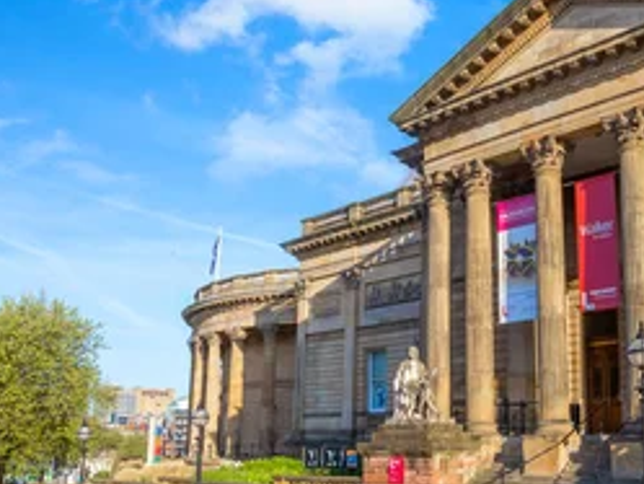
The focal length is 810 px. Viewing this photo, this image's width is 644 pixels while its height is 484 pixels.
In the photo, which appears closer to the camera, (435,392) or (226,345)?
(435,392)

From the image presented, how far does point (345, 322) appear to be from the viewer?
133 feet

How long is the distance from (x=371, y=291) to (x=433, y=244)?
43.9 feet

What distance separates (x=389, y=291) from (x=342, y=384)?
5380 mm

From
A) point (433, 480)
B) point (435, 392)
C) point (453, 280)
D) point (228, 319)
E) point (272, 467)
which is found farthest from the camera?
point (228, 319)

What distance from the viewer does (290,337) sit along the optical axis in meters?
48.8

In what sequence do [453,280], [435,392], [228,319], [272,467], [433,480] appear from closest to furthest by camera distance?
1. [433,480]
2. [435,392]
3. [453,280]
4. [272,467]
5. [228,319]

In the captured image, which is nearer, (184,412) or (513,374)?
(513,374)

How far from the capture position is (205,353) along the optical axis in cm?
5372

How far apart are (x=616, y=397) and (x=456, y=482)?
7330mm

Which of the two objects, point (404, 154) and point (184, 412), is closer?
point (404, 154)

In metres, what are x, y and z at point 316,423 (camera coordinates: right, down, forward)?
(-0.10, 9.07, 41.35)

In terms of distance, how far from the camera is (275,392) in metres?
48.1

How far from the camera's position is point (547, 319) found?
21.8 metres

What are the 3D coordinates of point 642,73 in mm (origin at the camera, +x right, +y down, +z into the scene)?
(8710, -4637, 20993)

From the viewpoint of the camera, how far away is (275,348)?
4856 cm

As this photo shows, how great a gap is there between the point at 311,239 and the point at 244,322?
9.11 metres

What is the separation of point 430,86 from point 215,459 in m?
26.3

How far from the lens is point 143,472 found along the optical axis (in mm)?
43693

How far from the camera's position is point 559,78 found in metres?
23.2

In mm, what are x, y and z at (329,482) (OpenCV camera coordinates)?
(302, 7000, 23890)

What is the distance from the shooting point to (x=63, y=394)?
44.8 meters

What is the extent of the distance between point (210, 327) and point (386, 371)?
18.3 metres
